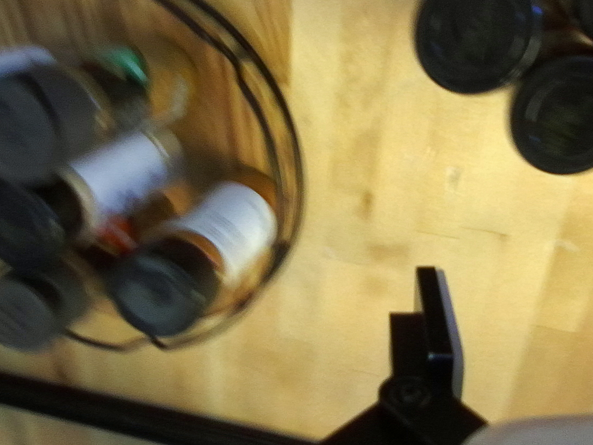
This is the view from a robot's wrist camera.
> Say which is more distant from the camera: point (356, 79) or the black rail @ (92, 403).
Looks like the black rail @ (92, 403).
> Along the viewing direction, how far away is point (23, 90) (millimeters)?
223 mm or so.
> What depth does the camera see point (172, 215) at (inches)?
Roughly 13.9 in.
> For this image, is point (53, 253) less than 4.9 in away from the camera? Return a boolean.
false
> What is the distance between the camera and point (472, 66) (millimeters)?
Roughly 196 mm from the viewpoint.
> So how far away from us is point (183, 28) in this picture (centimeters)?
Roughly 31.4 cm.
